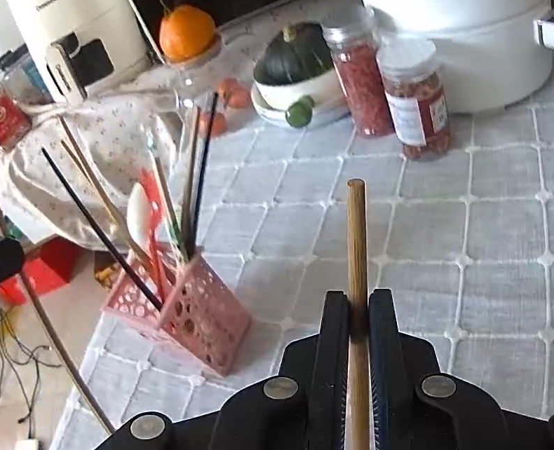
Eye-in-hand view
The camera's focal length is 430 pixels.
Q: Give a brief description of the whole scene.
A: A black gripper holds a wooden stick upright above a table with a grey, white-lined tablecloth. A pink perforated holder with chopsticks and other utensils leans on the left. Behind are two jars with red contents, a dark green squash, an orange pumpkin-like item and white kitchen containers.
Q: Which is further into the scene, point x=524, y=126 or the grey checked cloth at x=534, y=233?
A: Point x=524, y=126 is the more distant one.
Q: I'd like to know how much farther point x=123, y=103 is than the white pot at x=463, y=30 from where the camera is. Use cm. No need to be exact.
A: My estimate is 35 cm.
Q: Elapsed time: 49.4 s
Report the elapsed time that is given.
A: 49.4 s
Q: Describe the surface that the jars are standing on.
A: The jars are standing on a table covered with a grey cloth patterned with white lines.
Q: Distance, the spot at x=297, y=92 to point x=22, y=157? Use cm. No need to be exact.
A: 61 cm or so.
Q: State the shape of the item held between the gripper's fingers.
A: Long, thin and straight
